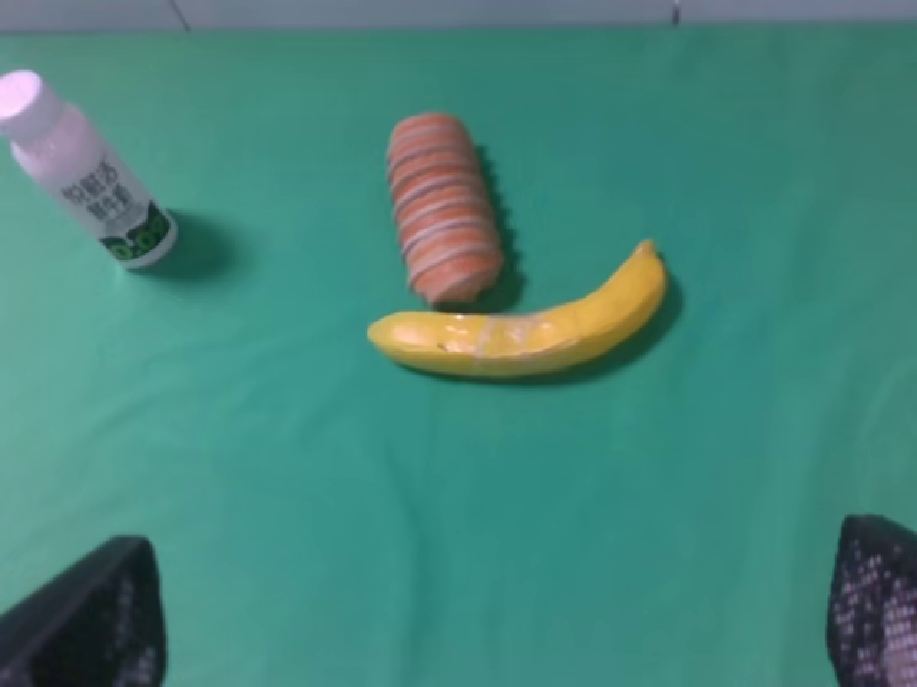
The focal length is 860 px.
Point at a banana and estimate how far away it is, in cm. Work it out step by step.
Location: (568, 335)
Opposite edges: (403, 363), (665, 287)
Apparent size = sqrt((665 - 403)^2 + (363 - 287)^2) = 273 px
Physical size: about 16.2 cm
Distance = focal length * physical size / apparent size = 860 * 16.2 / 273 = 51.0 cm
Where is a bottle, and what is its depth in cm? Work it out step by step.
Location: (59, 149)
Opposite edges: (53, 195), (105, 142)
Apparent size = sqrt((105 - 53)^2 + (195 - 142)^2) = 74 px
Physical size: about 4.6 cm
Distance = focal length * physical size / apparent size = 860 * 4.6 / 74 = 53.5 cm
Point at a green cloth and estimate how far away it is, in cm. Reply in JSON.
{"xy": [361, 521], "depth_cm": 49.6}
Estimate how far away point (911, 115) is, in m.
0.560
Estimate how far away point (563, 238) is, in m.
0.565
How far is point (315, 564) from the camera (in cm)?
48.9
